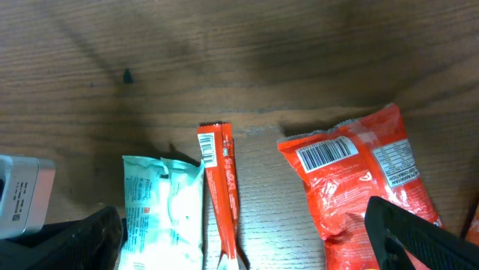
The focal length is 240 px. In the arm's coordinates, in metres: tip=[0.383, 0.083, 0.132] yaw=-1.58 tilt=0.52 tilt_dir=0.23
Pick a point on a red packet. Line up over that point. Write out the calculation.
Red packet: pixel (215, 133)
Where the gripper would land: (257, 181)
Gap right in the image ≈ -0.040 m
Gap up in the image ≈ 0.046 m
Image right, in the arm's axes = (cos(yaw), sin(yaw)) = (cos(-1.58), sin(-1.58)) = (-0.009, -1.000)
Image up, in the arm's axes = (-sin(yaw), cos(yaw)) = (1.000, -0.009)
Move = gap right × image right + gap up × image up = -0.040 × (-0.009, -1.000) + 0.046 × (1.000, -0.009) = (0.046, 0.040) m
Goal = tip + move = (0.383, 0.083) + (0.046, 0.040) = (0.429, 0.123) m
Distance to move = √(0.046² + 0.040²) = 0.061 m
Already lined up (within 0.02 m)? 0.061 ≥ 0.02, so no
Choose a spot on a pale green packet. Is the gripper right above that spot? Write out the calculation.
Pale green packet: pixel (163, 181)
Where the gripper would land: (257, 181)
Gap right in the image ≈ -0.086 m
Gap up in the image ≈ 0.000 m
Image right, in the arm's axes = (cos(yaw), sin(yaw)) = (cos(-1.58), sin(-1.58)) = (-0.009, -1.000)
Image up, in the arm's axes = (-sin(yaw), cos(yaw)) = (1.000, -0.009)
Move = gap right × image right + gap up × image up = -0.086 × (-0.009, -1.000) + 0.000 × (1.000, -0.009) = (0.001, 0.086) m
Goal = tip + move = (0.383, 0.083) + (0.001, 0.086) = (0.384, 0.169) m
Distance to move = √(0.001² + 0.086²) = 0.086 m
Lined up (within 0.02 m)? 0.086 ≥ 0.02, so no
